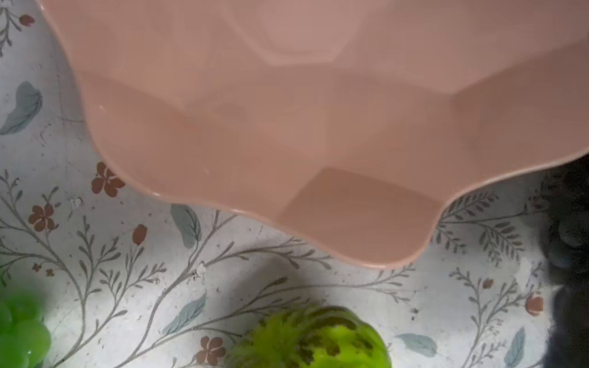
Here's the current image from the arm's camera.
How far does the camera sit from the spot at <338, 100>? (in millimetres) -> 197mm.
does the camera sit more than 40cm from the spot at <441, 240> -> Nope.
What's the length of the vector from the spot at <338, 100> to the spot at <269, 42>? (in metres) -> 0.041m.
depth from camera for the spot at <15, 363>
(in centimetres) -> 11.8cm.
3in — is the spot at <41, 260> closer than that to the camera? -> Nope.
